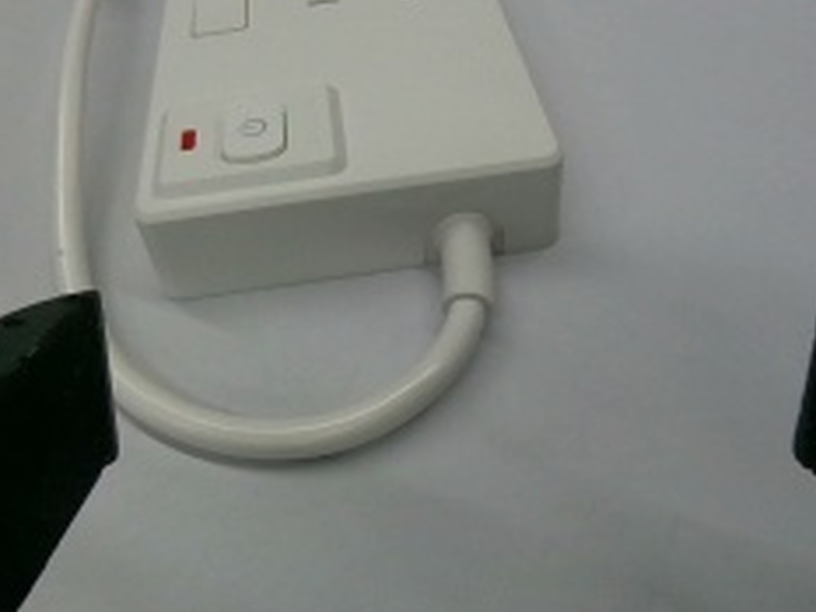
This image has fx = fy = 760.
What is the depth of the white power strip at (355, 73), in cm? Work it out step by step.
Actual size ~ 8.6 cm
Edges: (155, 73), (527, 73)
Size in the image = 527 - 155 = 372 px
Depth = focal length * actual size / size in the image = 760 * 8.6 / 372 = 17.6 cm
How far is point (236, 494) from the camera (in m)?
0.132
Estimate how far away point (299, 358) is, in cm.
15.1
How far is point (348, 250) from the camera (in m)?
0.158
